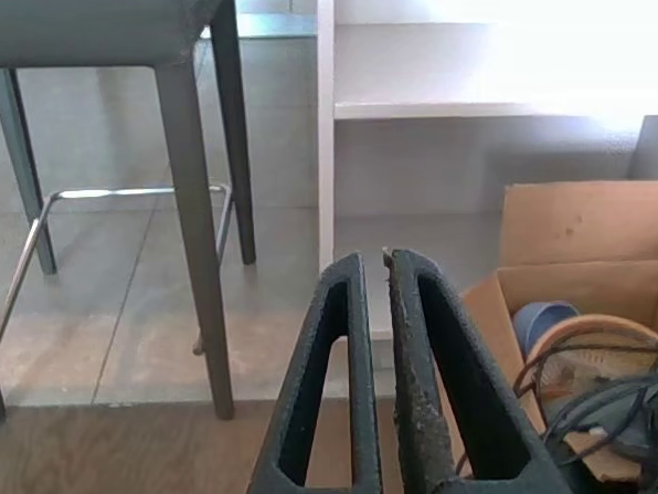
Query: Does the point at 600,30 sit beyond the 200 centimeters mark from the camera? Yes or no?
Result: No
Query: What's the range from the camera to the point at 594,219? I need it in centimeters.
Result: 91.6 centimeters
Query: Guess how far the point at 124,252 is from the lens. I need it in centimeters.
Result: 141.0 centimeters
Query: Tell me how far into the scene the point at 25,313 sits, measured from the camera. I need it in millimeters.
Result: 1249 millimeters
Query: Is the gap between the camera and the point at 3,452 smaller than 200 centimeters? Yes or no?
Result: Yes
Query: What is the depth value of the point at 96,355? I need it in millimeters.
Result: 1149 millimeters
